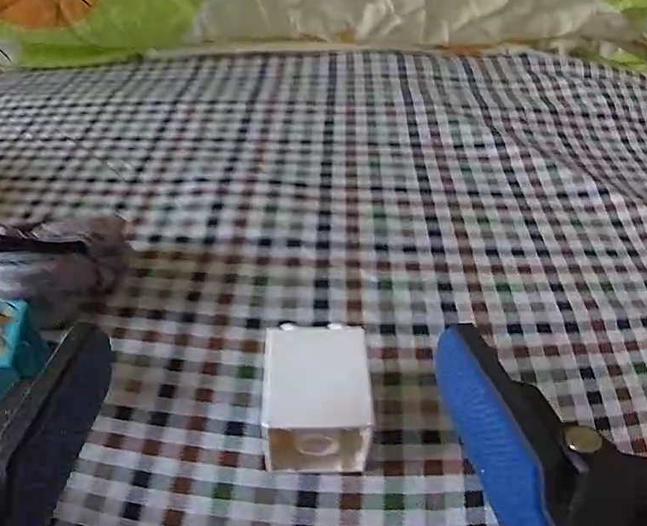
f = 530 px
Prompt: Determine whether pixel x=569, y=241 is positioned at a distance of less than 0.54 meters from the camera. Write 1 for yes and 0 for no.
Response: 1

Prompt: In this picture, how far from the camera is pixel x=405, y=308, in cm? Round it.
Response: It's about 22 centimeters away.

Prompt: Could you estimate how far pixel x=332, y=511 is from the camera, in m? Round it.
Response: The camera is 0.15 meters from pixel x=332, y=511.

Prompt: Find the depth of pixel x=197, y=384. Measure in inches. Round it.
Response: 7 inches, roughly.

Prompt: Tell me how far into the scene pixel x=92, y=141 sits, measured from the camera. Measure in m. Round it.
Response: Close to 0.32 meters.

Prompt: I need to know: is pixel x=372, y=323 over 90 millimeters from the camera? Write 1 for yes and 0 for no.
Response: 1

